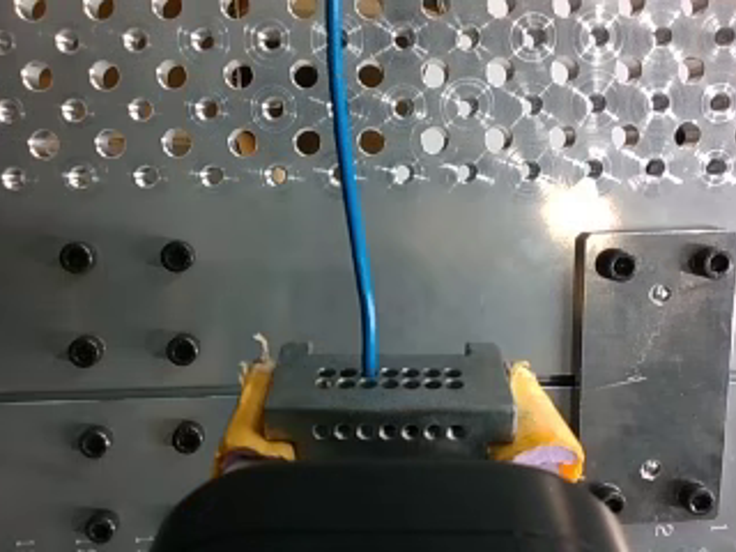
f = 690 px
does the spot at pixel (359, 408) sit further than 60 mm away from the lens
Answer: yes
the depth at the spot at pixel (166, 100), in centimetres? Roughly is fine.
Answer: approx. 21 cm
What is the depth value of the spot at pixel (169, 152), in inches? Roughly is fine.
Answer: approx. 9 in
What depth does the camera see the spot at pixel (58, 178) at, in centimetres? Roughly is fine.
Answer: approx. 22 cm
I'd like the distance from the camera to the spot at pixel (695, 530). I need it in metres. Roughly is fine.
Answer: approx. 0.24 m
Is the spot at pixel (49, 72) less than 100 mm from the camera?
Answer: no
